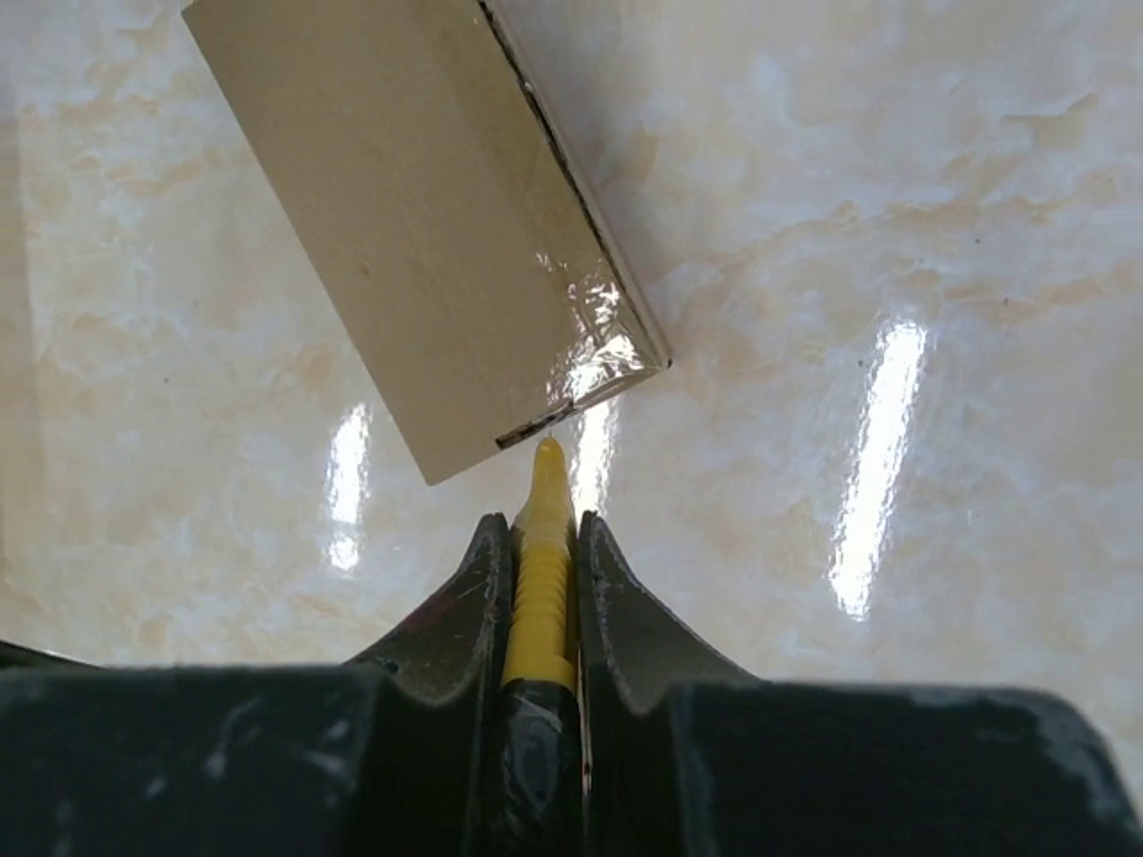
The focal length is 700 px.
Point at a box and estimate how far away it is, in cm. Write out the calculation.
Position in the image: (490, 304)
Endpoints: (306, 249), (547, 123)
Apparent span = √((547 − 306)² + (249 − 123)²) = 272 px
Real span ≈ 9.2 cm
Depth = focal length × real span / apparent span = 700 × 9.2 / 272 = 23.7 cm
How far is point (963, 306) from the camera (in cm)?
24.6
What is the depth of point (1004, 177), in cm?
23.6
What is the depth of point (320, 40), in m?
0.224
